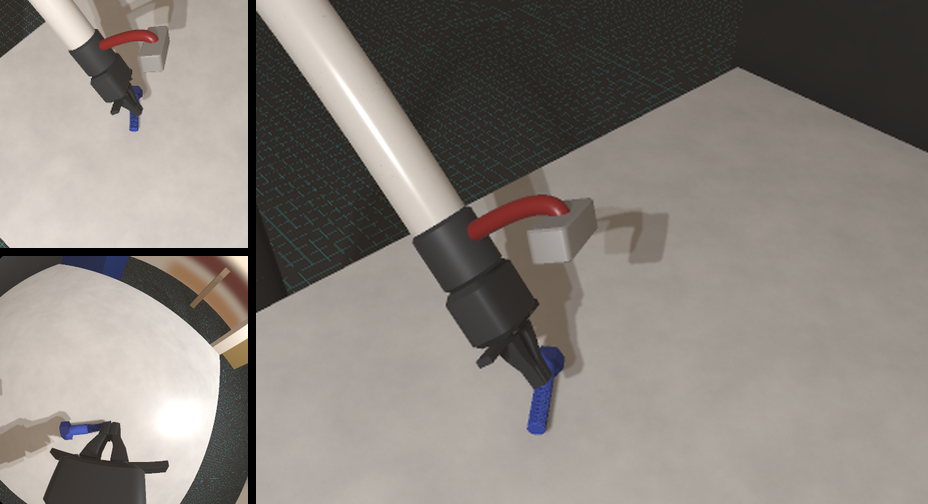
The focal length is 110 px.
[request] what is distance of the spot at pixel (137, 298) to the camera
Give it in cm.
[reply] Around 30.4 cm
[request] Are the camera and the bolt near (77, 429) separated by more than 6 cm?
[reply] Yep
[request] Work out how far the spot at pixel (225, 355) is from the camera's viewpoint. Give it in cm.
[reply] Around 151.7 cm
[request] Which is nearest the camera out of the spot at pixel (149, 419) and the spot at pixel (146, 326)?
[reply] The spot at pixel (149, 419)
